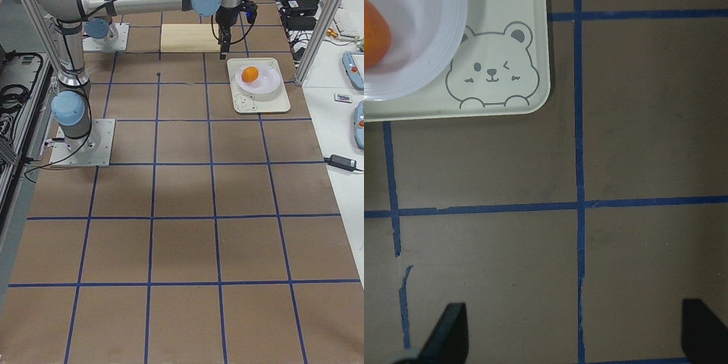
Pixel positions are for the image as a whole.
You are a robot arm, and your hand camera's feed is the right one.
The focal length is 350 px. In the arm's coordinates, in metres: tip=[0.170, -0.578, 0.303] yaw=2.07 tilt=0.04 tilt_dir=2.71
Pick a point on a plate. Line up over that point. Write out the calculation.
Plate: pixel (430, 73)
Spot straight below the gripper: (547, 206)
Error right in the image ≈ -0.139 m
Error up in the image ≈ 0.169 m
Image right, in the arm's axes = (cos(yaw), sin(yaw)) = (cos(2.07), sin(2.07)) = (-0.479, 0.878)
Image up, in the arm's axes = (-sin(yaw), cos(yaw)) = (-0.878, -0.479)
Move = error right · image right + error up · image up = -0.139 · (-0.479, 0.878) + 0.169 · (-0.878, -0.479) = (-0.082, -0.203) m
New position = tip + move = (0.170, -0.578) + (-0.082, -0.203) = (0.088, -0.781) m
Distance to move = √((-0.082)² + (-0.203)²) = 0.219 m
Already lined up (within 0.02 m)? 0.219 ≥ 0.02, so no
